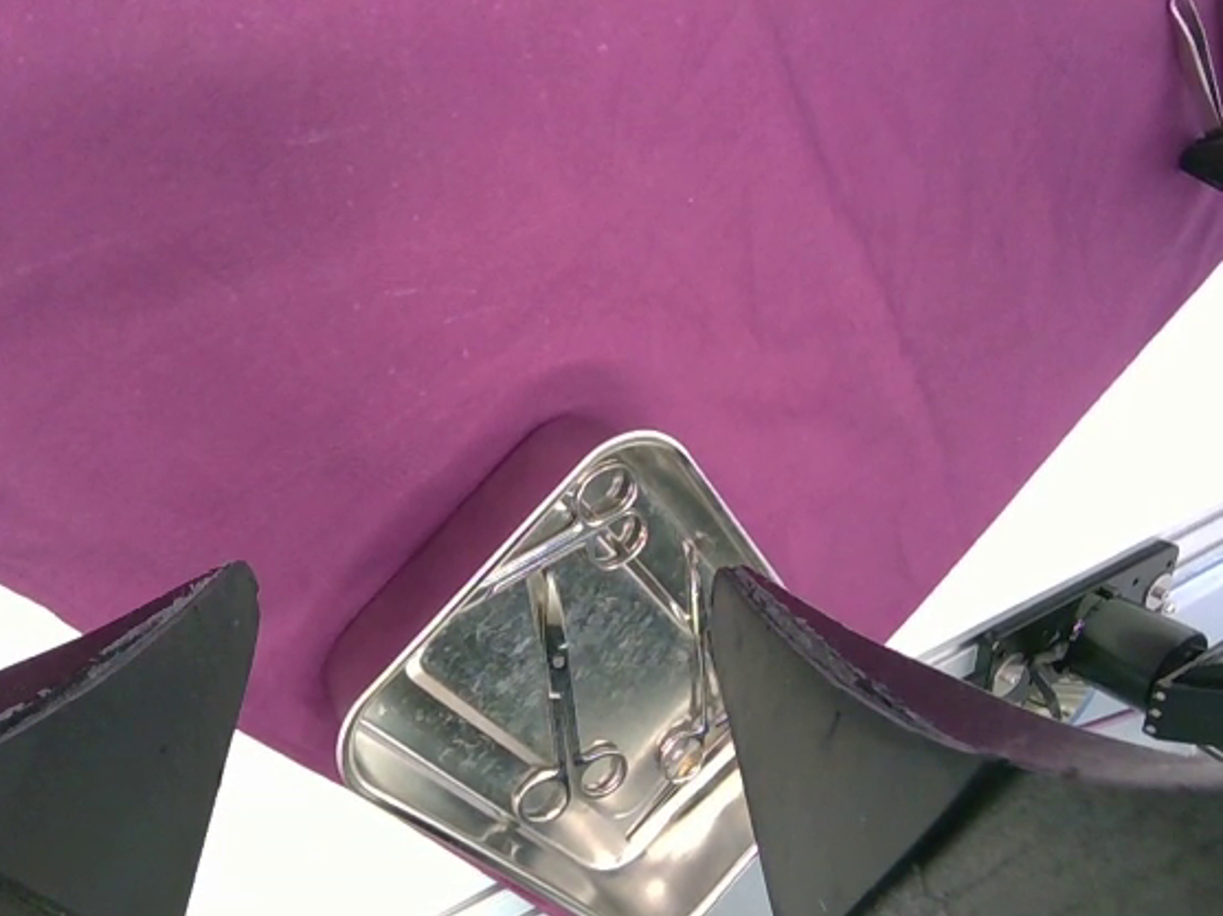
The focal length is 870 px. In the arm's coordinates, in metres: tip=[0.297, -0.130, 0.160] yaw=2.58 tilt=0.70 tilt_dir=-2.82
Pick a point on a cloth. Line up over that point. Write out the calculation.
Cloth: pixel (220, 247)
Spot straight below the gripper: (290, 393)
Gap right in the image: about -0.016 m
Gap up in the image: about 0.044 m
Image right, in the arm's axes = (cos(yaw), sin(yaw)) = (cos(2.58), sin(2.58)) = (-0.846, 0.533)
Image up, in the arm's axes = (-sin(yaw), cos(yaw)) = (-0.533, -0.846)
Move = gap right * image right + gap up * image up = -0.016 * (-0.846, 0.533) + 0.044 * (-0.533, -0.846) = (-0.010, -0.046) m
Target = tip + move = (0.297, -0.130) + (-0.010, -0.046) = (0.287, -0.176) m
Length of the move = sqrt((-0.010)^2 + (-0.046)^2) = 0.047 m
Already lined up (within 0.02 m)? 0.047 >= 0.02, so no
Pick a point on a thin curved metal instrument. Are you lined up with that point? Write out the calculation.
Thin curved metal instrument: pixel (596, 769)
Spot straight below the gripper: (290, 393)
Gap right in the image: about 0.125 m
Gap up in the image: about -0.195 m
Image right, in the arm's axes = (cos(yaw), sin(yaw)) = (cos(2.58), sin(2.58)) = (-0.846, 0.533)
Image up, in the arm's axes = (-sin(yaw), cos(yaw)) = (-0.533, -0.846)
Move = gap right * image right + gap up * image up = 0.125 * (-0.846, 0.533) + (-0.195) * (-0.533, -0.846) = (-0.002, 0.232) m
Target = tip + move = (0.297, -0.130) + (-0.002, 0.232) = (0.295, 0.102) m
Length of the move = sqrt((-0.002)^2 + 0.232^2) = 0.232 m
Lined up (within 0.02 m)? 0.232 >= 0.02, so no
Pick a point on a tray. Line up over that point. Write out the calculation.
Tray: pixel (611, 561)
Spot straight below the gripper: (290, 393)
Gap right in the image: about 0.126 m
Gap up in the image: about -0.087 m
Image right, in the arm's axes = (cos(yaw), sin(yaw)) = (cos(2.58), sin(2.58)) = (-0.846, 0.533)
Image up, in the arm's axes = (-sin(yaw), cos(yaw)) = (-0.533, -0.846)
Move = gap right * image right + gap up * image up = 0.126 * (-0.846, 0.533) + (-0.087) * (-0.533, -0.846) = (-0.060, 0.141) m
Target = tip + move = (0.297, -0.130) + (-0.060, 0.141) = (0.237, 0.011) m
Length of the move = sqrt((-0.060)^2 + 0.141^2) = 0.153 m
Already lined up (within 0.02 m)? 0.153 >= 0.02, so no
